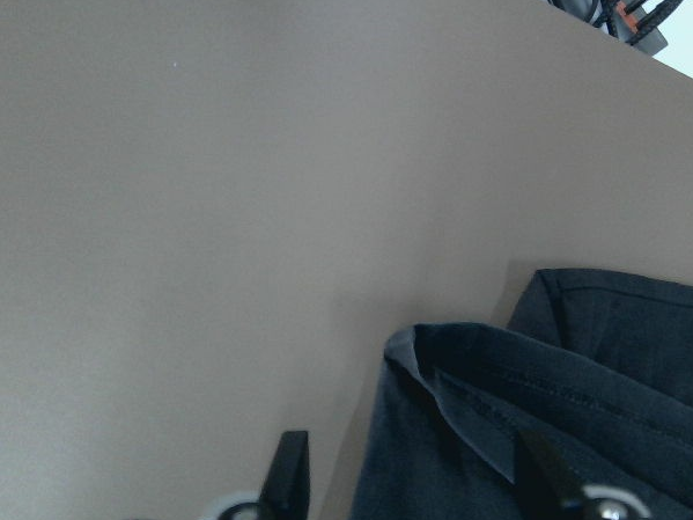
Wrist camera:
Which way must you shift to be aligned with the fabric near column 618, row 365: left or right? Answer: Right.
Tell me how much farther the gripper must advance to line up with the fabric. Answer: 115 mm.
